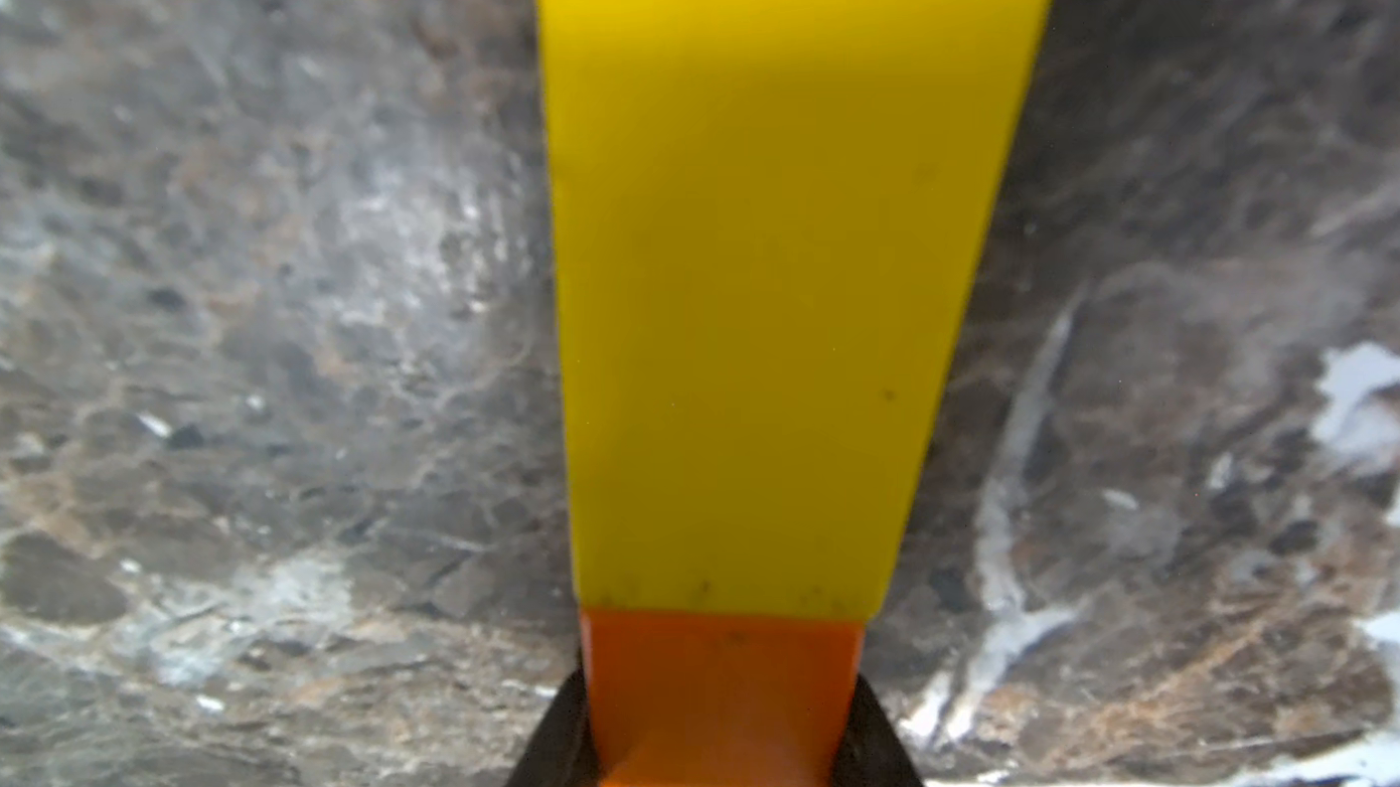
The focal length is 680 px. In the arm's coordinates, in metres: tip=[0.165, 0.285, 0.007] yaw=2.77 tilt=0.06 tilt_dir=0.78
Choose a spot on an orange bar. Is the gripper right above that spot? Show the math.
Orange bar: pixel (721, 695)
Going straight down, the gripper lands at: (713, 688)
Gap right in the image ≈ 0.001 m
Gap up in the image ≈ 0.021 m
Image right, in the arm's axes = (cos(yaw), sin(yaw)) = (cos(2.77), sin(2.77)) = (-0.932, 0.363)
Image up, in the arm's axes = (-sin(yaw), cos(yaw)) = (-0.363, -0.932)
Move = gap right × image right + gap up × image up = 0.001 × (-0.932, 0.363) + 0.021 × (-0.363, -0.932) = (-0.009, -0.019) m
New position = tip + move = (0.165, 0.285) + (-0.009, -0.019) = (0.156, 0.266) m
Distance to move = √((-0.009)² + (-0.019)²) = 0.021 m
Lined up (within 0.02 m)? 0.021 ≥ 0.02, so no
